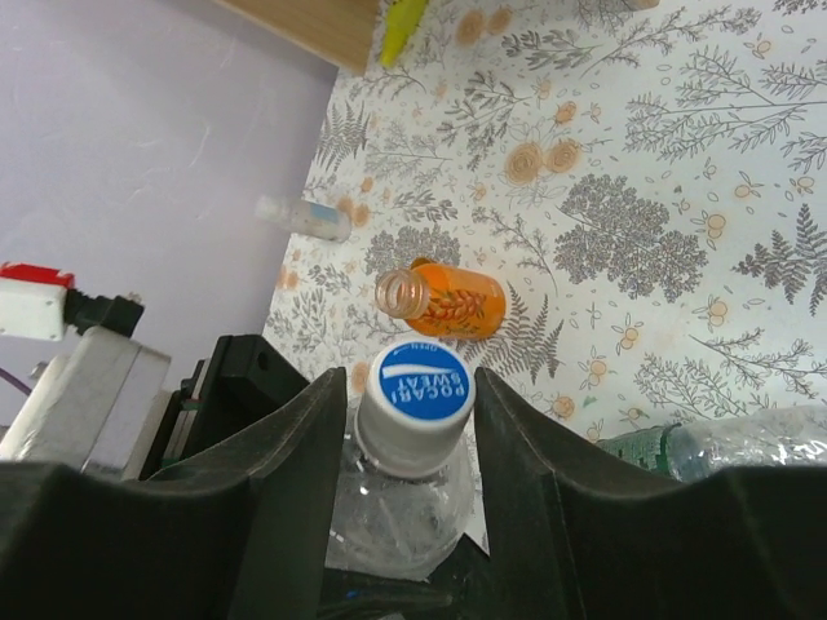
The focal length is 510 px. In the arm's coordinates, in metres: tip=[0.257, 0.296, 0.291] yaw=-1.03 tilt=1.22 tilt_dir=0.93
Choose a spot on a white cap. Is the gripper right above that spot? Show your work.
White cap: pixel (418, 401)
Going straight down, the gripper lands at: (714, 396)
Offset right in the picture: about 0.018 m, ignoring height (the point only appears left of the landing spot because of the viewpoint)
Offset up in the picture: about -0.007 m
Picture right, in the arm's axes = (cos(yaw), sin(yaw)) = (cos(-1.03), sin(-1.03)) = (0.515, -0.857)
Picture up, in the arm's axes = (-sin(yaw), cos(yaw)) = (0.857, 0.515)
Move = offset right * picture right + offset up * picture up = 0.018 * (0.515, -0.857) + (-0.007) * (0.857, 0.515) = (0.003, -0.019) m
Target = tip + move = (0.257, 0.296) + (0.003, -0.019) = (0.260, 0.277) m
Distance to move = sqrt(0.003^2 + (-0.019)^2) = 0.019 m
Lined up (within 0.02 m)? 0.019 < 0.02, so yes
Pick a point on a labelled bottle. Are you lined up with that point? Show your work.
Labelled bottle: pixel (443, 300)
Going straight down, the gripper lands at: (714, 396)
Offset right in the picture: about -0.167 m
Offset up in the picture: about 0.078 m
Picture right, in the arm's axes = (cos(yaw), sin(yaw)) = (cos(-1.03), sin(-1.03)) = (0.515, -0.857)
Picture up, in the arm's axes = (-sin(yaw), cos(yaw)) = (0.857, 0.515)
Move = offset right * picture right + offset up * picture up = -0.167 * (0.515, -0.857) + 0.078 * (0.857, 0.515) = (-0.019, 0.183) m
Target = tip + move = (0.257, 0.296) + (-0.019, 0.183) = (0.238, 0.479) m
Distance to move = sqrt((-0.019)^2 + 0.183^2) = 0.184 m
Lined up (within 0.02 m)? 0.184 >= 0.02, so no
